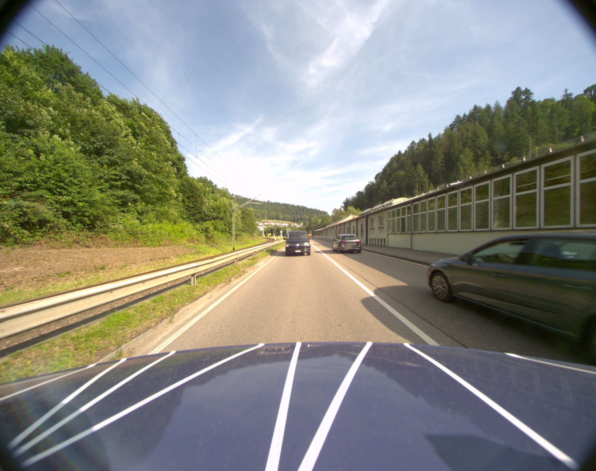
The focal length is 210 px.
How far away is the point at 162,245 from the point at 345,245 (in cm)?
1881

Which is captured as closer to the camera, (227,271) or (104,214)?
(227,271)

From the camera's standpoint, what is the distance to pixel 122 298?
358 centimetres

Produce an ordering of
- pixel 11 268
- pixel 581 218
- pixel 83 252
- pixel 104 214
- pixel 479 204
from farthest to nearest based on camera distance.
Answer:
pixel 104 214
pixel 83 252
pixel 479 204
pixel 11 268
pixel 581 218

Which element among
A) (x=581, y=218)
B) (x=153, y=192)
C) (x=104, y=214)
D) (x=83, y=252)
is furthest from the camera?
(x=153, y=192)

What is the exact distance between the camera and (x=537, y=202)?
7.89 metres

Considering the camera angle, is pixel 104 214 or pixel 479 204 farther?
pixel 104 214

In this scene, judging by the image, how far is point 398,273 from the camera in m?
8.11

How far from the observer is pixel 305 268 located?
10.6 meters

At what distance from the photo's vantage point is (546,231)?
7646 mm

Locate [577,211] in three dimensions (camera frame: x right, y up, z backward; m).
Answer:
(9.01, 0.85, -6.78)

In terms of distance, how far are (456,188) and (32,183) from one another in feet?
77.8

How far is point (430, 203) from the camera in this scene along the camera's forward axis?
15802mm

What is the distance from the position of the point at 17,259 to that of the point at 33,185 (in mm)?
5301

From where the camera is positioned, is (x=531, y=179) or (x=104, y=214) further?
(x=104, y=214)

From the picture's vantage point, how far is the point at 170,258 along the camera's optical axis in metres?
17.9

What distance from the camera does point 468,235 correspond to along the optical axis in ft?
37.2

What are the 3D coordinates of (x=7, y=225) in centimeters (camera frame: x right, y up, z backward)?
(-1402, 60, -1005)

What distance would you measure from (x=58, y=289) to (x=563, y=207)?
63.7 ft

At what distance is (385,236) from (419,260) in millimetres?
12690

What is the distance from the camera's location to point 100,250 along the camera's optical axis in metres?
14.8

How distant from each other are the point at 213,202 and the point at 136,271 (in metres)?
34.9

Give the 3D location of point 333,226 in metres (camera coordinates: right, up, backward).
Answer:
(9.66, 3.25, -58.63)
